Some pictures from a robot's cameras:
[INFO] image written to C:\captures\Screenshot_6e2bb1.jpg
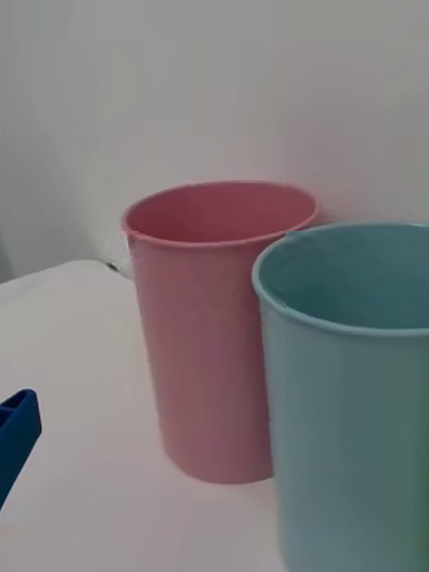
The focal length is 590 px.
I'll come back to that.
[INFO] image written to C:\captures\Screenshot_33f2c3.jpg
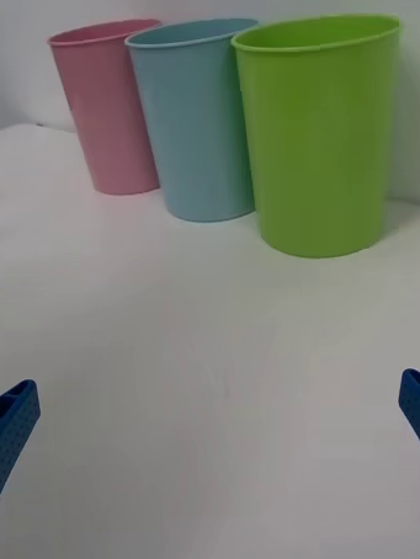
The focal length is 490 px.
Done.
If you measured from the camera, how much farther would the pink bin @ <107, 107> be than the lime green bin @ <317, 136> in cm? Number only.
19.7
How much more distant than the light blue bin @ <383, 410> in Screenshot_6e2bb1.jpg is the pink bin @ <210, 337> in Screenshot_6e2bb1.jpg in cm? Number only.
14.1
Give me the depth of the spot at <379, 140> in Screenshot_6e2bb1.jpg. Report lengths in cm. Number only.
44.8
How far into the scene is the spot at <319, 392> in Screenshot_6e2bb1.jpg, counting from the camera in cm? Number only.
32.2
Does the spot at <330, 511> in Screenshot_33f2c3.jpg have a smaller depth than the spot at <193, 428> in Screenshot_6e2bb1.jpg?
yes
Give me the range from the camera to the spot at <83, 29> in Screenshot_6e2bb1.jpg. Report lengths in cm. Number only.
78.6
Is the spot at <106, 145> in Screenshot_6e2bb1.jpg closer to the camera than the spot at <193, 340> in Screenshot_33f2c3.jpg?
no
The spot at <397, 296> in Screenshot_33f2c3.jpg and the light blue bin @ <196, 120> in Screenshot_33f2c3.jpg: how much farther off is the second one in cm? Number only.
8.0
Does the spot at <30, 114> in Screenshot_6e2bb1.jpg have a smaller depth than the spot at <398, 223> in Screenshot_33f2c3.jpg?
no
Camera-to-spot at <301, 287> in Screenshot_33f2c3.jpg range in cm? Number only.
49.5
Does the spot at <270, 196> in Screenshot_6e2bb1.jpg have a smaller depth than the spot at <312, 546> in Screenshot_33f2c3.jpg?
no
